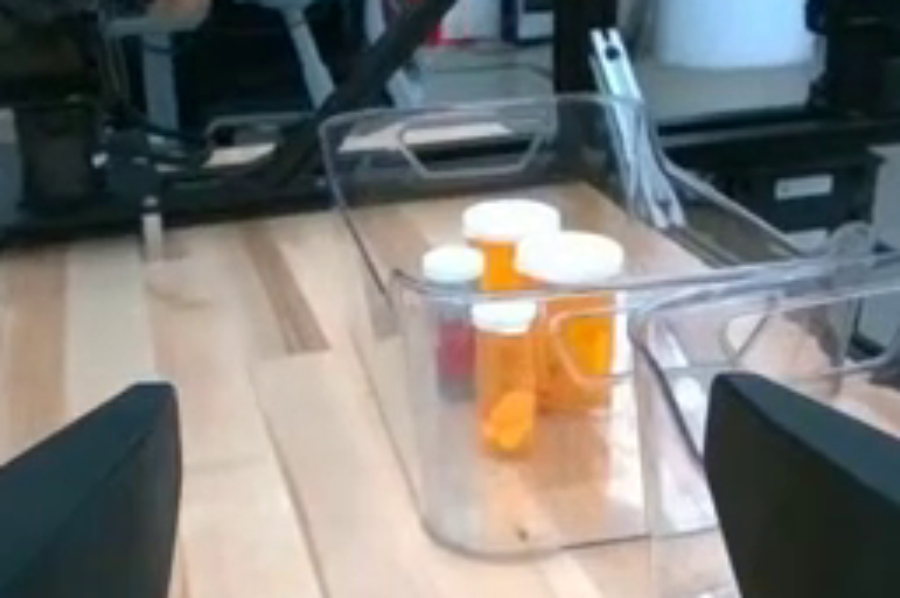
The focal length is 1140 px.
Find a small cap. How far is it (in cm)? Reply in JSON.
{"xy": [450, 260], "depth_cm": 50.3}
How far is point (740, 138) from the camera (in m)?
0.834
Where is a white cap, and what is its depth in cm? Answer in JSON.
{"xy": [558, 257], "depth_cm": 47.8}
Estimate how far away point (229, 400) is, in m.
0.526
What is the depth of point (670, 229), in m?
0.708
